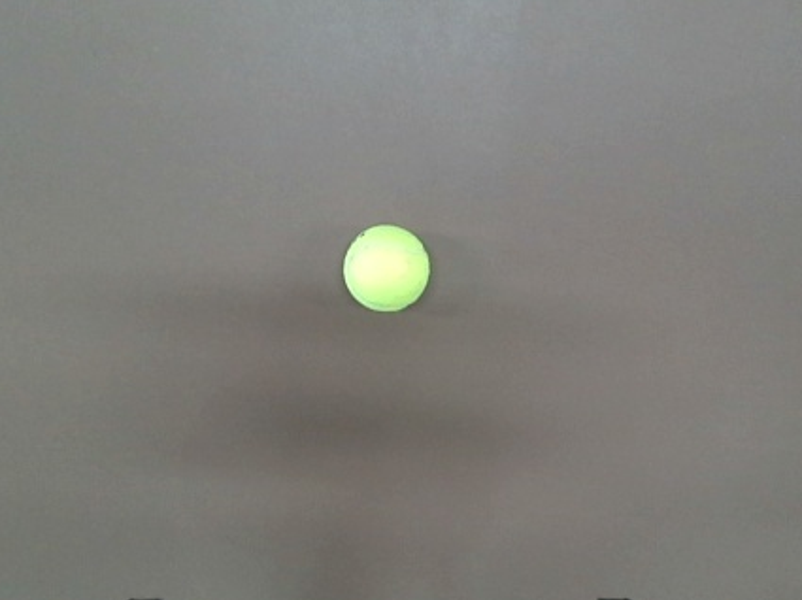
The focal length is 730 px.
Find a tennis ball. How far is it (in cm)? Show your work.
Location: (387, 265)
Edge pixels: (386, 225), (386, 312)
Size in pixels = 312 - 225 = 87 px
True size ≈ 6.6 cm
Depth = focal length · true size / size in pixels = 730 · 6.6 / 87 = 55.4 cm
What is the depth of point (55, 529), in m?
0.646
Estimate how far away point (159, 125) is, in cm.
55.2
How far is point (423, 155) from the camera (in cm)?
56.4
